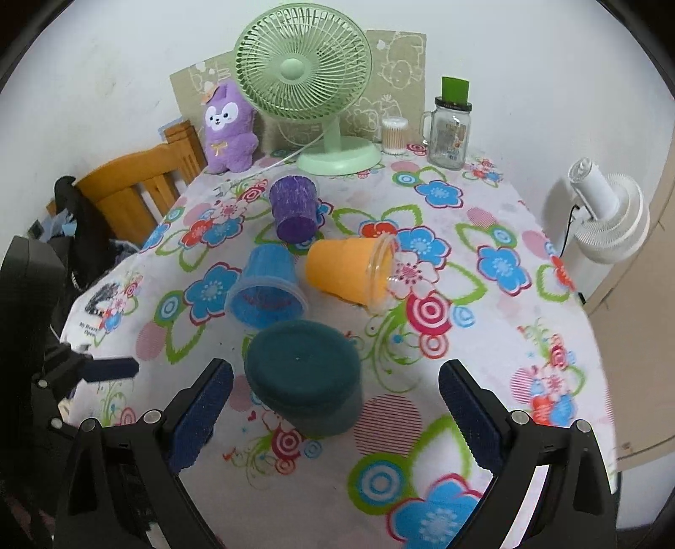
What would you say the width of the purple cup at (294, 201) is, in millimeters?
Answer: I'd say 59 millimeters.
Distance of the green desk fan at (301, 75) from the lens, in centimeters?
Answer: 27.7 centimeters, roughly.
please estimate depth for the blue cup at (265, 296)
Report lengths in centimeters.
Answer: Its depth is about 28.2 centimeters.
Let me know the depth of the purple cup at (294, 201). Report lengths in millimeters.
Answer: It's about 314 millimeters away.
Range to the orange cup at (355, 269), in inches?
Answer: It's about 9.1 inches away.
